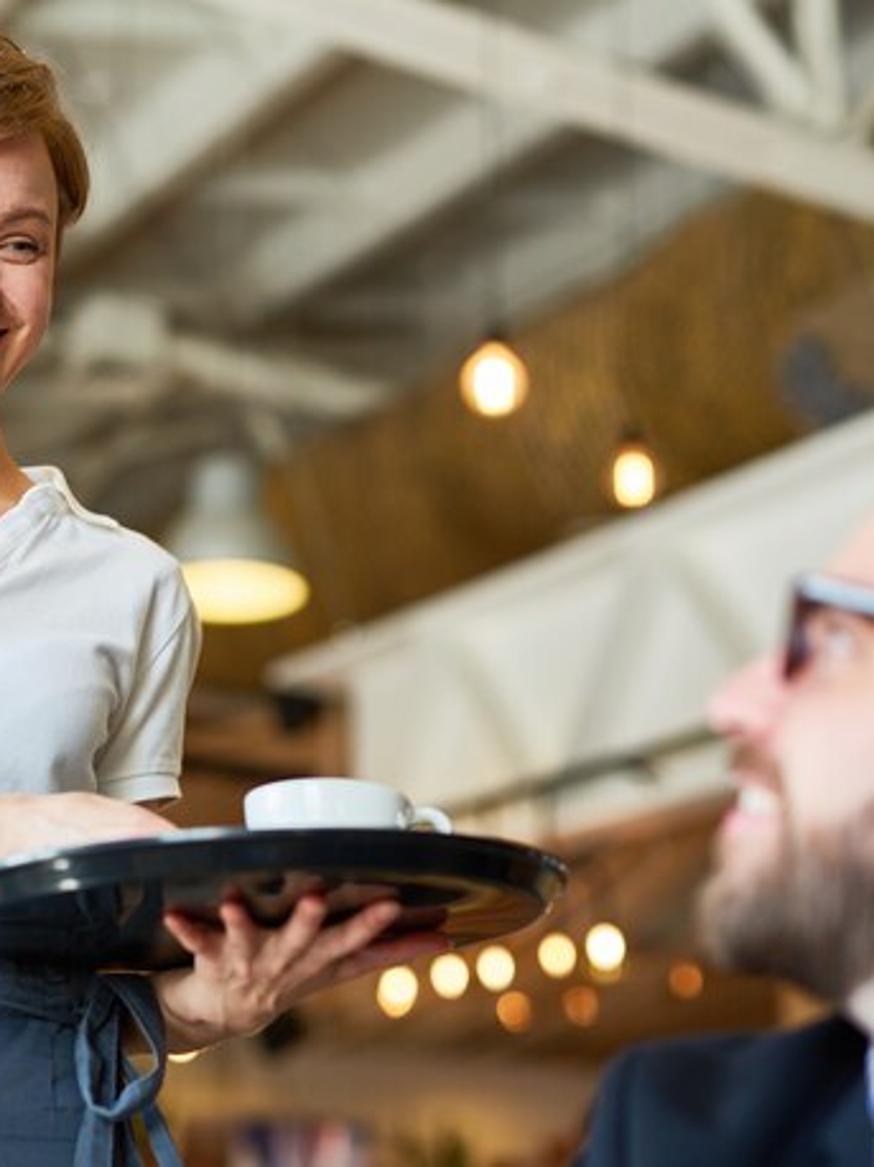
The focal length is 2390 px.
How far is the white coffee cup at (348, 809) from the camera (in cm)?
129.7
